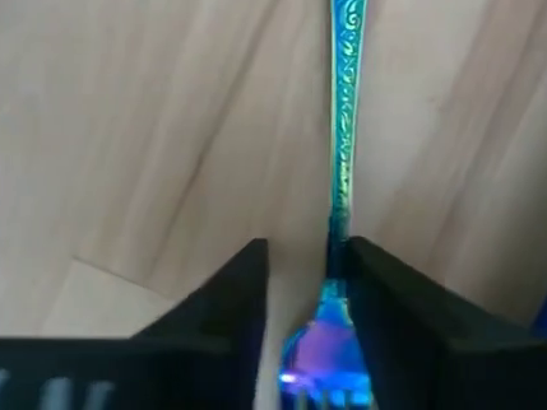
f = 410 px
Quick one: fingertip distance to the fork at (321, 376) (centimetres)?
3.1 centimetres
